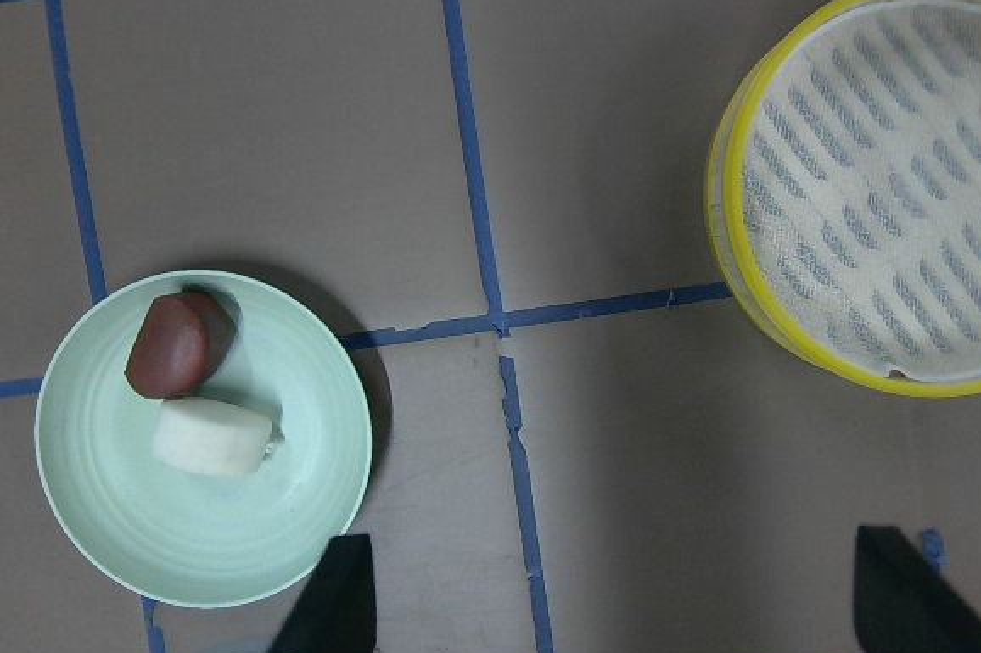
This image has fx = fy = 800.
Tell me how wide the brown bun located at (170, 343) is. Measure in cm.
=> approx. 4.7 cm
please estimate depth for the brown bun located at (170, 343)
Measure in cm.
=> approx. 45.8 cm
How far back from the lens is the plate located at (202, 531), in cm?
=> approx. 49.6 cm
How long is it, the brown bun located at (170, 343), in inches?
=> approx. 2.6 in
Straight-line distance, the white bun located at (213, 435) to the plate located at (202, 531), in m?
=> approx. 0.079 m
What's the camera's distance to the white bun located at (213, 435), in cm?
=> approx. 46.2 cm
